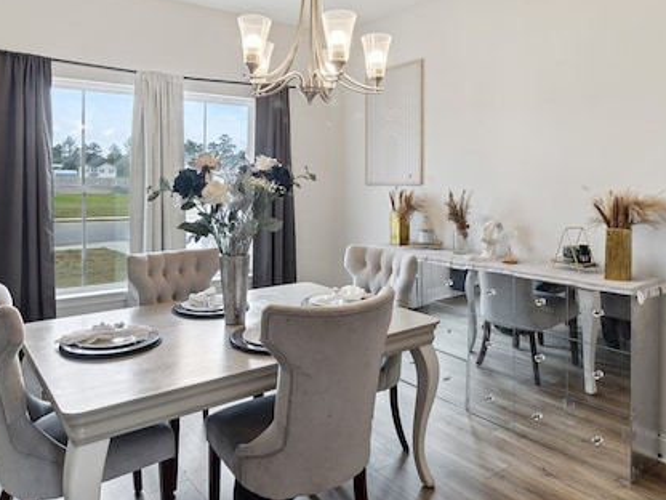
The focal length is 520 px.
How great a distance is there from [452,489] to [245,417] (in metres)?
1.09

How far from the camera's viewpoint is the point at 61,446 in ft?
5.57

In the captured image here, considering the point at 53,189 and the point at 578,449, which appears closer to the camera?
the point at 578,449

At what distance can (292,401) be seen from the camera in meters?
1.63

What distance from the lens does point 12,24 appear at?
3.25 m

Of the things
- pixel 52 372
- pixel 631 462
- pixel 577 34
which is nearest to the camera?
pixel 52 372

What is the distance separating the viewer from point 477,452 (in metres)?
2.79

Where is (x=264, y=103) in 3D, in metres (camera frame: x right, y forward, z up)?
(-0.57, 4.32, 1.21)

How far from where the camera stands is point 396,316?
245 cm

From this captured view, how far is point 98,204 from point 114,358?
226 centimetres

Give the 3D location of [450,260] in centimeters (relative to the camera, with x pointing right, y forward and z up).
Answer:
(74, 334, -7)

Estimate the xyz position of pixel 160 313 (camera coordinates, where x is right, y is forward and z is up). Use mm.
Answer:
(-841, 2510, -308)

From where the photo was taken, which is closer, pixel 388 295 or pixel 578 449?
pixel 388 295

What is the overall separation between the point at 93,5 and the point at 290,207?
2.05 m

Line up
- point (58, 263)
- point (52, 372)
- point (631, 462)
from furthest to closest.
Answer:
1. point (58, 263)
2. point (631, 462)
3. point (52, 372)

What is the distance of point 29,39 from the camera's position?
3311 mm

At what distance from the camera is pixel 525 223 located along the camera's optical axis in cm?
336

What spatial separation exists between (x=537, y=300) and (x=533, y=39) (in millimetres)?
1607

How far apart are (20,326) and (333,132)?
12.0 feet

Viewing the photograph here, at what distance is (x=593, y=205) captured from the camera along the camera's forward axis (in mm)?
3006

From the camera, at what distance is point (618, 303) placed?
2577mm

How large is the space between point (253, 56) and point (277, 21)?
2.41m

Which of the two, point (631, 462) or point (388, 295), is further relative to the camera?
point (631, 462)
